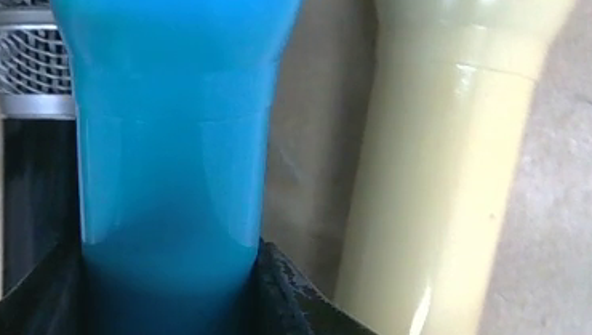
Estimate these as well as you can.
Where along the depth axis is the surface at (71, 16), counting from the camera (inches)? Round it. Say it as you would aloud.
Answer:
four inches
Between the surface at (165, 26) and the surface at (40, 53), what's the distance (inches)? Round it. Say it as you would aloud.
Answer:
three inches
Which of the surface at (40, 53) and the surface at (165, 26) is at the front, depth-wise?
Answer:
the surface at (165, 26)
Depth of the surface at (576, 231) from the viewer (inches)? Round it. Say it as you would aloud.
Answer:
seven inches
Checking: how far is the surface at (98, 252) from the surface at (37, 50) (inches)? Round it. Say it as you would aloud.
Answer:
three inches
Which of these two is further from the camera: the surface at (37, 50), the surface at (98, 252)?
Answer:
the surface at (37, 50)
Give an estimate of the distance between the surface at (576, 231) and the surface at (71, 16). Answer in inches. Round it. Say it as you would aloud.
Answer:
six inches
